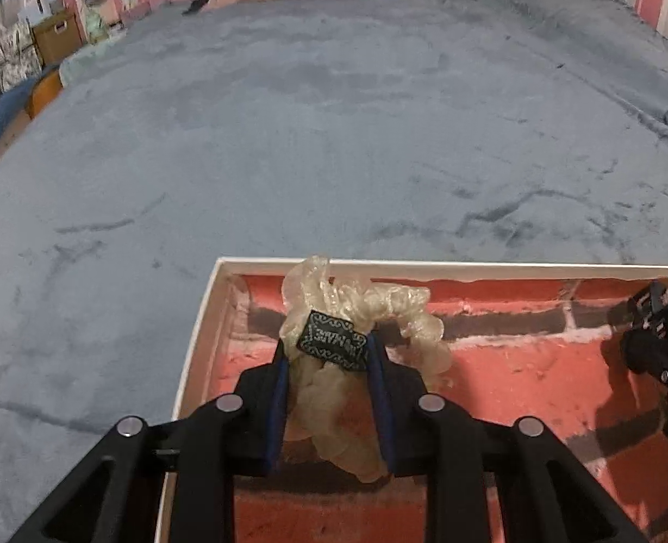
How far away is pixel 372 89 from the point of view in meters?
0.32

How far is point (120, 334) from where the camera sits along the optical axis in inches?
6.50

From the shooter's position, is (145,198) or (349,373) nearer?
(349,373)

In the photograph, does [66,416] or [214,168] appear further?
[214,168]

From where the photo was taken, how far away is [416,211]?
0.692 ft

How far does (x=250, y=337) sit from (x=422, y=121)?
0.24 meters

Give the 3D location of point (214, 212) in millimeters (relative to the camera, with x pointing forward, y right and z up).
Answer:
(218, -82, 40)

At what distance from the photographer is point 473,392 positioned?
142mm

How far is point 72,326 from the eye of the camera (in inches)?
6.57

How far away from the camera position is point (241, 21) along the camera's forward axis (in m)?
0.56

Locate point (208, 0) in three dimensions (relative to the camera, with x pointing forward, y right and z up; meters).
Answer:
(0.831, -0.443, 0.948)

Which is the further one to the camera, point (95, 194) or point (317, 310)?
point (95, 194)

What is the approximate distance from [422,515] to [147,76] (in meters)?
0.61

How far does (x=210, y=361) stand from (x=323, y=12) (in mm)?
735

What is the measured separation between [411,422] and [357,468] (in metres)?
0.04

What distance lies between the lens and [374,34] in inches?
17.47

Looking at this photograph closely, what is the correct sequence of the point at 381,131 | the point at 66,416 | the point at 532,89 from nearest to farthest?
the point at 66,416 < the point at 381,131 < the point at 532,89

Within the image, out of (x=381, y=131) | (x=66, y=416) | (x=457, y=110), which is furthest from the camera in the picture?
(x=457, y=110)

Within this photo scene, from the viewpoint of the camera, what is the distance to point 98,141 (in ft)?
0.98

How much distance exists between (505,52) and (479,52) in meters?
0.07

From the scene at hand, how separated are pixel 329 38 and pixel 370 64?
0.14 meters

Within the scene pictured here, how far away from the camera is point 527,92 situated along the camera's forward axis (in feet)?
1.08

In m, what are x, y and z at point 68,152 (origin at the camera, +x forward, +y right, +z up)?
(0.295, -0.326, 0.140)
